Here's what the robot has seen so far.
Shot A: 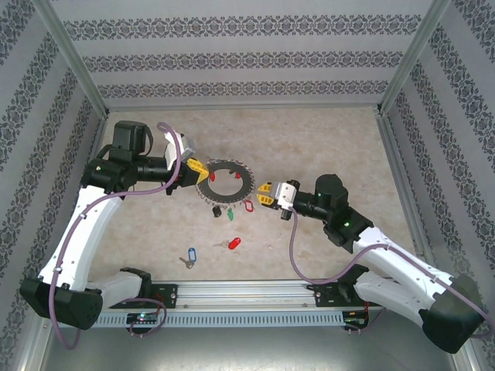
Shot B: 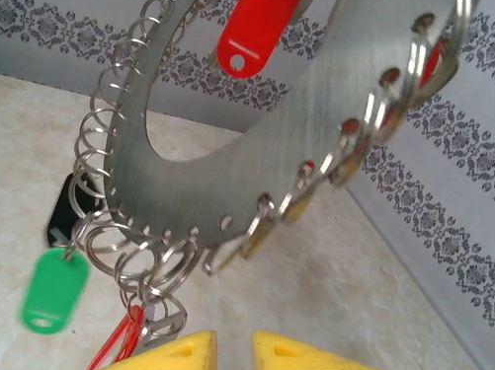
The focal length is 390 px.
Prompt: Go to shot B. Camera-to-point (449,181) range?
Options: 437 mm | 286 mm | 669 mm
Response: 669 mm

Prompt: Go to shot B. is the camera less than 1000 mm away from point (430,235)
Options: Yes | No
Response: Yes

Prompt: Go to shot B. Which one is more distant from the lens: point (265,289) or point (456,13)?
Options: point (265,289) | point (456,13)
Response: point (265,289)

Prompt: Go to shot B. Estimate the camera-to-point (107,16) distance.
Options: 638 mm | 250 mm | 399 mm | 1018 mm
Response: 638 mm

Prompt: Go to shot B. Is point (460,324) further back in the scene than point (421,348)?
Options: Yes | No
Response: Yes

